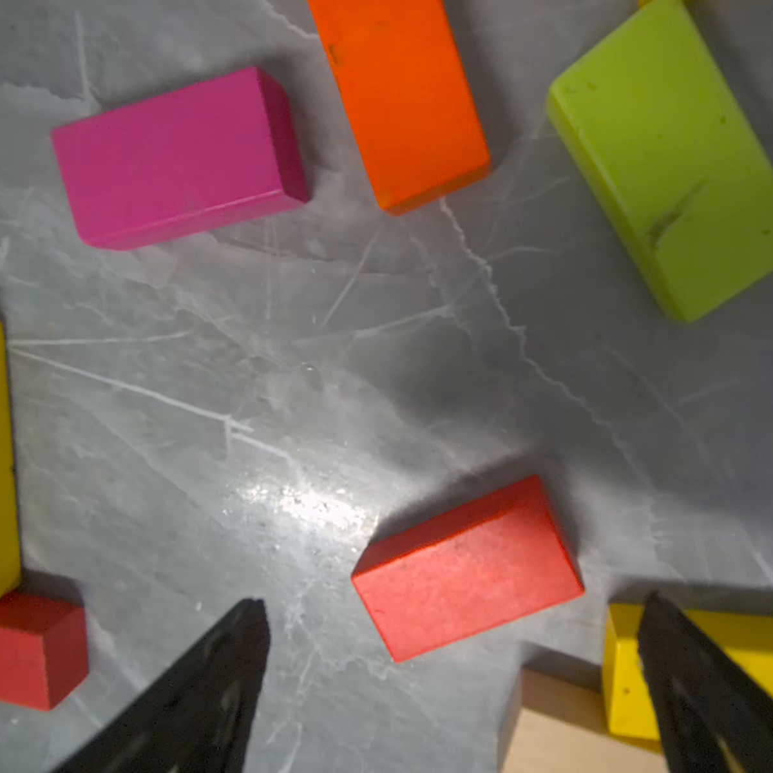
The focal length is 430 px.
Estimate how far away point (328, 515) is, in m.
0.14
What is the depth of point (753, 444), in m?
0.12
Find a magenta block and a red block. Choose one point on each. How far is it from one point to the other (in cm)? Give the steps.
Magenta block: at (182, 165), depth ≈ 11.1 cm
Red block: at (478, 567), depth ≈ 12.0 cm
Offset across the image ≈ 12.6 cm
Depth offset = 12.0 − 11.1 = 0.9 cm
Distance = √(offset across the image² + depth offset²) = √(12.6² + 0.9²) = 12.6 cm
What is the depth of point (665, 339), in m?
0.12
